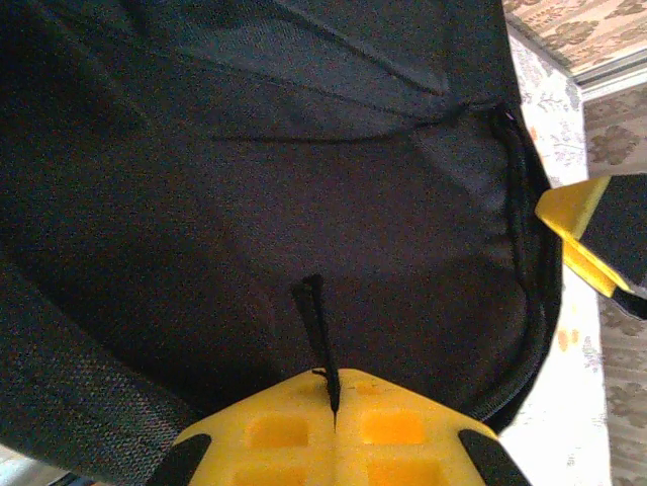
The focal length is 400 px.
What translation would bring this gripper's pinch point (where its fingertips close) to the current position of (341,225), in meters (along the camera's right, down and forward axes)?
(0.005, -0.043, 0.102)

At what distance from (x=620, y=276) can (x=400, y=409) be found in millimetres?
169

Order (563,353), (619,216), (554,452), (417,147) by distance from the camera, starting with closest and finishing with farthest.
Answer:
(619,216) → (417,147) → (554,452) → (563,353)

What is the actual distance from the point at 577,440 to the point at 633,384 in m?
0.177

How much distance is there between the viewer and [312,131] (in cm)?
20.3

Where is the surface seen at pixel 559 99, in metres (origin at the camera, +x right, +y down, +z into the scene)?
(0.351, -0.217, 0.589)

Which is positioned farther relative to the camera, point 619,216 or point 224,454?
point 619,216

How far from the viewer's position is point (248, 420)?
0.227 ft

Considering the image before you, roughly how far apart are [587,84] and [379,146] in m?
0.652

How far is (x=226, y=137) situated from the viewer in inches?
6.70

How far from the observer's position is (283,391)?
0.079m

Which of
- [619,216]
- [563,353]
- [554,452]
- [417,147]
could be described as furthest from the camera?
[563,353]

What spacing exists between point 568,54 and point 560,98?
95 mm

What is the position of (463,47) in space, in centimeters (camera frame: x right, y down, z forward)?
(9.0, -13.0, 25.8)

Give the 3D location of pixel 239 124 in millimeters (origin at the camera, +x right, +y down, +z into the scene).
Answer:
(-39, -53, 174)

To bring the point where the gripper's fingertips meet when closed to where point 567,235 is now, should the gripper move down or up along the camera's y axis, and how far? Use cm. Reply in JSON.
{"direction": "up", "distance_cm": 3.9}

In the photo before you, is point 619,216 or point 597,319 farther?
point 597,319

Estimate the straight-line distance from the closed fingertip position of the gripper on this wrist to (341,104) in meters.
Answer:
0.162

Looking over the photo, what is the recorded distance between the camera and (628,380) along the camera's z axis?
623 mm

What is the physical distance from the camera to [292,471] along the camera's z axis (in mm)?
58

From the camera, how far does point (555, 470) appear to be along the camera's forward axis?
1.578 feet

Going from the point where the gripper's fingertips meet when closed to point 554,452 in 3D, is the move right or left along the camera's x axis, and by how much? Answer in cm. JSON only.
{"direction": "right", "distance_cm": 28.2}

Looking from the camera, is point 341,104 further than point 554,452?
No

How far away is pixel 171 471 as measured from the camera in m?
0.055

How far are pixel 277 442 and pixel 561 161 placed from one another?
63.2 centimetres

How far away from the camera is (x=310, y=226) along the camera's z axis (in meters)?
0.184
